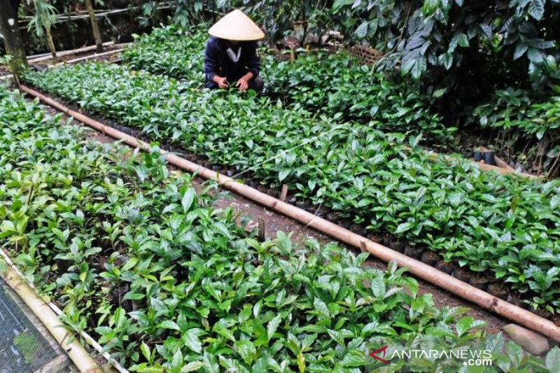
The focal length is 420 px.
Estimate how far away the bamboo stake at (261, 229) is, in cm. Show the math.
Endpoints: (261, 218), (261, 241)
Physical size ≈ 15.1 cm
Apparent size = 241 - 218 = 23 px
Depth = focal length × physical size / apparent size = 420 × 15.1 / 23 = 275.7 cm
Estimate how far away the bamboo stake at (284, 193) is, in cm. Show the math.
Endpoints: (286, 184), (282, 200)
Physical size ≈ 15.0 cm
Apparent size = √((286 - 282)² + (200 - 184)²) = 16 px
Depth = focal length × physical size / apparent size = 420 × 15.0 / 16 = 393.8 cm
